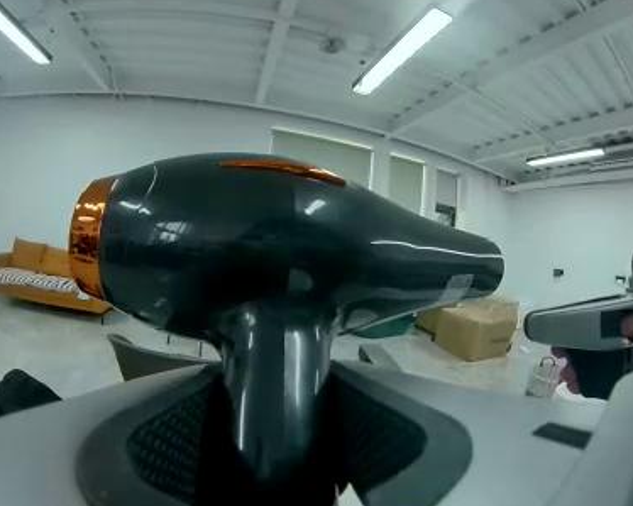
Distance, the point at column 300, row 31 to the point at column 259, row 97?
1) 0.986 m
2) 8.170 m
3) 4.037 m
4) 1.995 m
1) 0.986 m
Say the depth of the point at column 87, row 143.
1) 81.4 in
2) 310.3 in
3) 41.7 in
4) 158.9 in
1) 81.4 in
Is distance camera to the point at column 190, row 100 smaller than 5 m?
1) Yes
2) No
1) Yes
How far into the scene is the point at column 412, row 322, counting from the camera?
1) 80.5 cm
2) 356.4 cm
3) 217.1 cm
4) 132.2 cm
2) 356.4 cm
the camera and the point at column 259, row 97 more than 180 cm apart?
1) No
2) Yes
2) Yes
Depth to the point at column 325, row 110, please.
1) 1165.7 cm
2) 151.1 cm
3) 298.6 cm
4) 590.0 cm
3) 298.6 cm
